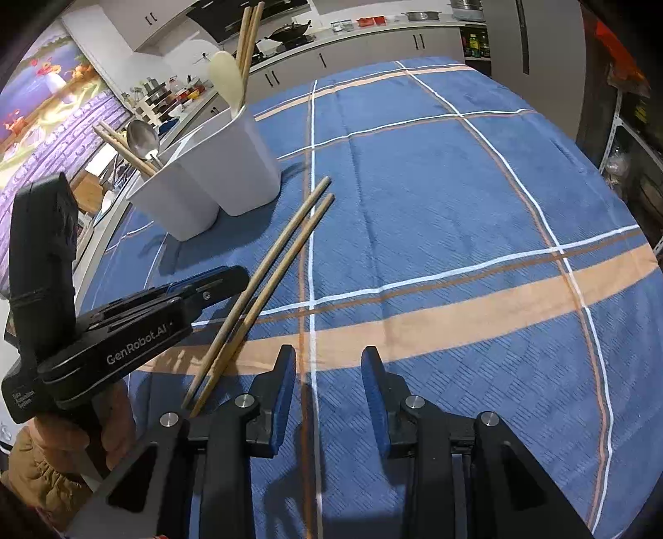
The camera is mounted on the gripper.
The distance between the lens and the point at <469, 176> is 6.8 inches.
distance from the loose chopsticks at <272, 283> to the point at <469, 176> is roughly 7.2 inches
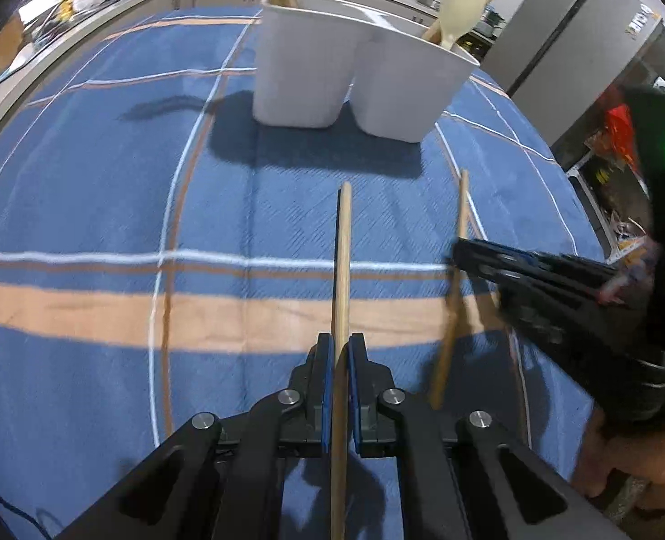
The distance between the lens and the point at <539, 101> is 39.2 inches.
distance from the wooden chopstick at <344, 249> to the white two-compartment holder at <297, 73> is roughly 4.6 inches
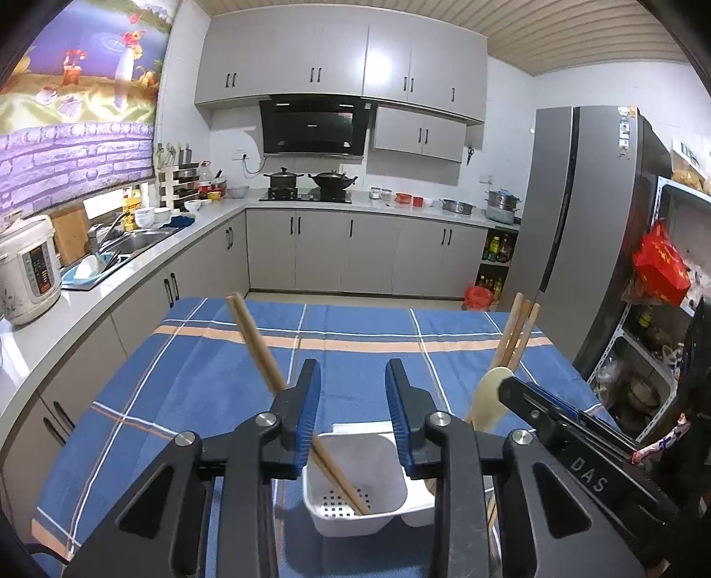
The distance between the lens and the blue checked tablecloth at <195, 382> is 12.8 inches.
distance from the white utensil holder at <377, 468> to the tall fridge at <573, 231> is roughly 65.4 inches
